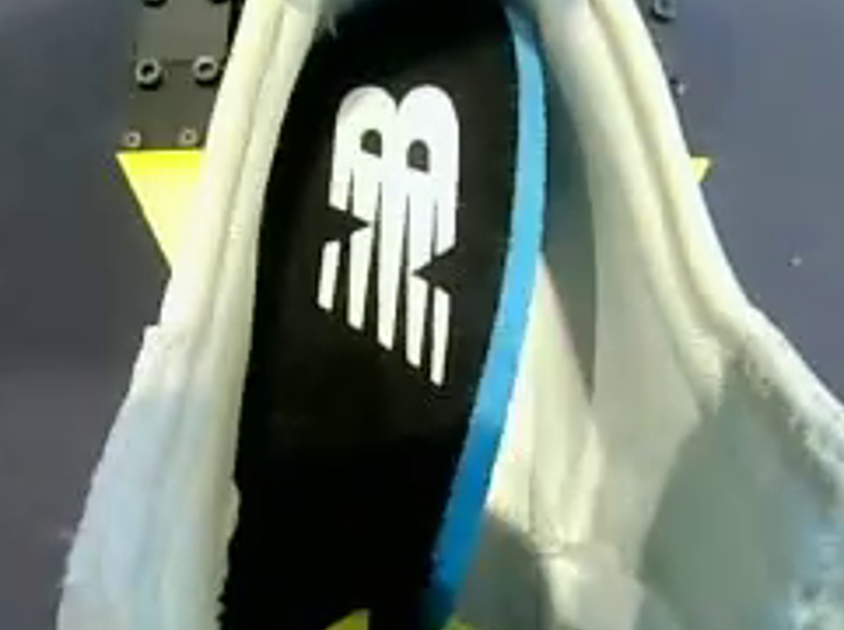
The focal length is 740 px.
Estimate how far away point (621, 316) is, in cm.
10.4
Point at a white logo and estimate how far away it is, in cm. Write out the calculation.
Location: (397, 180)
Edge pixels: (381, 344), (397, 103)
Apparent span = sqrt((397 - 381)^2 + (344 - 103)^2) = 242 px
True span ≈ 3.7 cm
Depth = focal length * true span / apparent span = 740 * 3.7 / 242 = 11.3 cm
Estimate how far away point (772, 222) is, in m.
0.196
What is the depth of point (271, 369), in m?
0.115
